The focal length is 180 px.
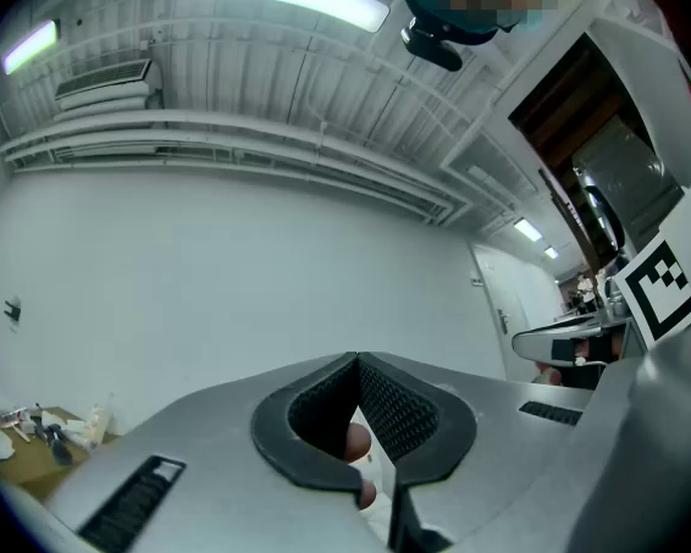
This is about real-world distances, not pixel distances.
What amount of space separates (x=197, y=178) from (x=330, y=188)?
1.164 meters

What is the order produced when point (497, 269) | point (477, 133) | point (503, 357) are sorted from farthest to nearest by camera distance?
point (497, 269) > point (503, 357) > point (477, 133)

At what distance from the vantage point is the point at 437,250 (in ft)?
6.090

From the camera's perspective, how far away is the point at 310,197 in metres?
1.493

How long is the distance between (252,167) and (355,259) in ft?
3.560

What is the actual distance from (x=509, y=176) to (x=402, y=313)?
86.87 inches

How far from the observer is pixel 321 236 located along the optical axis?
4.488 ft

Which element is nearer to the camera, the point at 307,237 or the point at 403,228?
the point at 307,237

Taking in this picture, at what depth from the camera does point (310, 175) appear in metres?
1.364

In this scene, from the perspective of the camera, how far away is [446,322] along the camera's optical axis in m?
1.473

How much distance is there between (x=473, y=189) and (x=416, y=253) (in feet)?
3.659

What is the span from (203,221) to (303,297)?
0.867m

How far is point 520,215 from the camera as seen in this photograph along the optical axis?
1.955 m

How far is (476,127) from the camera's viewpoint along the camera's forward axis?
3.206ft

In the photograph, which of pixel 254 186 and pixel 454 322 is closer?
pixel 254 186

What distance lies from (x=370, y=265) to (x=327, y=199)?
2.323 feet

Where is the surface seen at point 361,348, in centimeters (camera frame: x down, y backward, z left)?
(45.3, -112.4, -10.1)

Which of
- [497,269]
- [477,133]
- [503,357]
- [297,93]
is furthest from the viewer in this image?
[497,269]

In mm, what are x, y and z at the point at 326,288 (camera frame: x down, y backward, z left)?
(81, -1207, 124)

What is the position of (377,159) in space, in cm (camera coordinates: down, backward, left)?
(-90.6, -125.8, -24.9)

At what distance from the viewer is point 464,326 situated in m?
1.545

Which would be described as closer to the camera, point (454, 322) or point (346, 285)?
point (346, 285)

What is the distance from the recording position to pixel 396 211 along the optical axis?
1.860m
